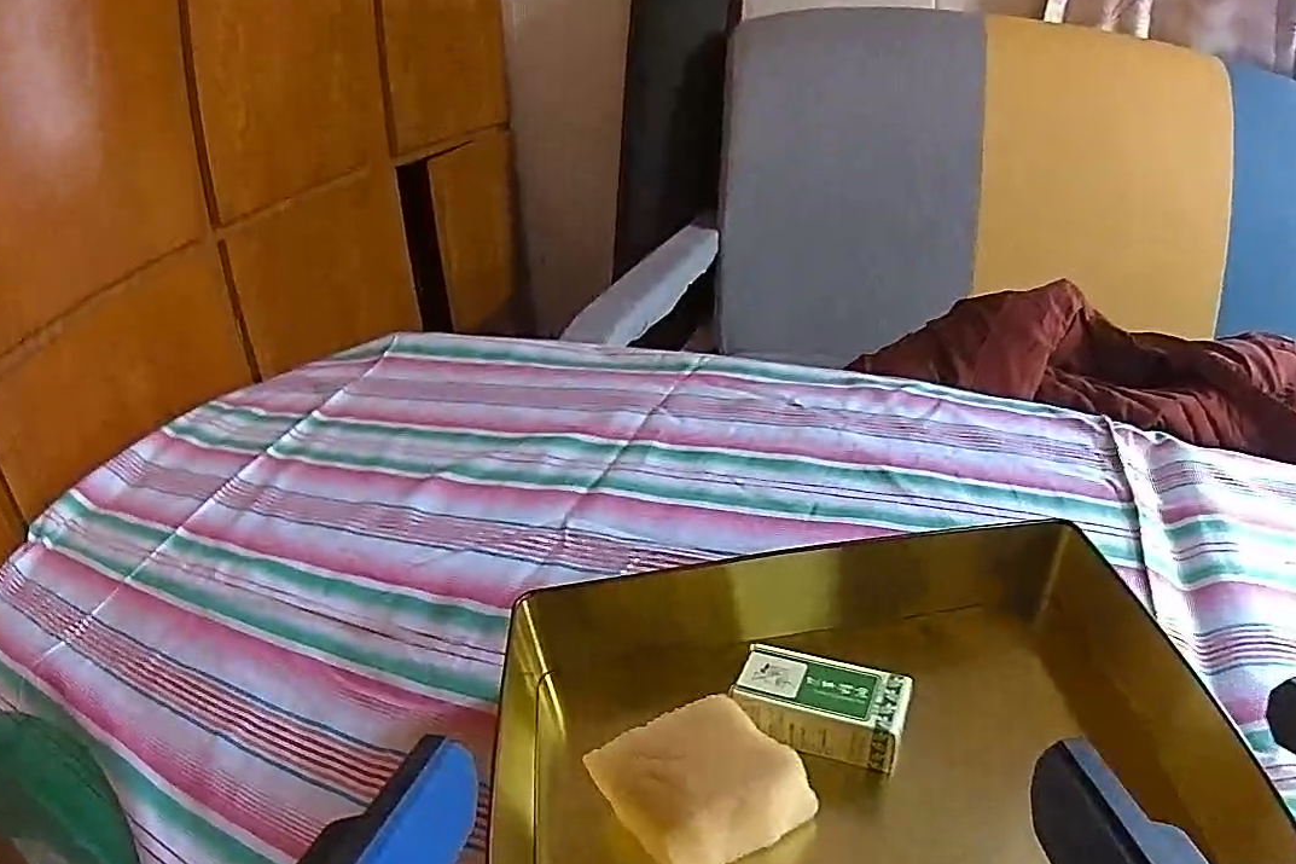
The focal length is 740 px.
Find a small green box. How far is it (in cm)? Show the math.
Pixel: (824, 702)
Edge pixels: (733, 683), (904, 729)
Span in the image = √((904 - 733)² + (729 - 683)²) = 177 px
True span ≈ 7.3 cm
Distance = focal length × true span / span in the image = 740 × 7.3 / 177 = 30.5 cm
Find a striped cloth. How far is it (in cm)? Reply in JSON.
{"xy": [395, 509], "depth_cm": 47.4}
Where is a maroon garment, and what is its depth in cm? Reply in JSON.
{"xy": [1144, 376], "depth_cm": 63.9}
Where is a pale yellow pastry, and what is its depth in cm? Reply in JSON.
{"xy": [703, 799], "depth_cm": 25.4}
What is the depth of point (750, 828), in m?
0.263
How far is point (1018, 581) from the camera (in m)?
0.370
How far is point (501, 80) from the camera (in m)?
1.188
